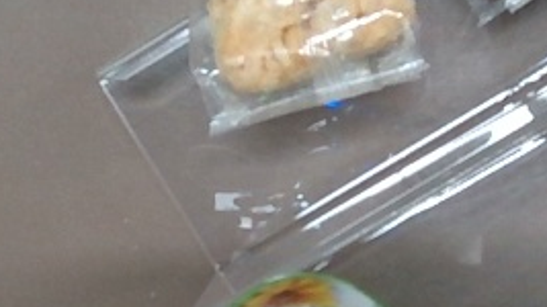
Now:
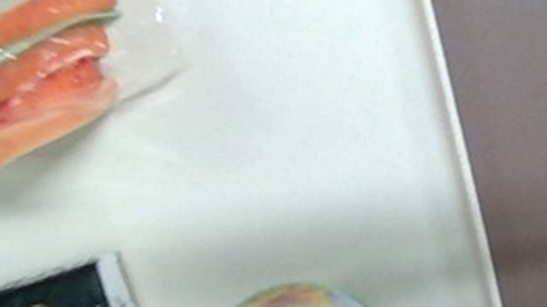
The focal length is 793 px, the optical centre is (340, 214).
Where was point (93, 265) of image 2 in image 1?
out of view
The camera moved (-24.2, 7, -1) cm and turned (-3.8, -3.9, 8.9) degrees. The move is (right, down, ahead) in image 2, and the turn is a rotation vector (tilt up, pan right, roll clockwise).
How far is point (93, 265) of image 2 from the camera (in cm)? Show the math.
Match in image 1: out of view, so can't triangulate
Estimated depth ≈ 31.7 cm
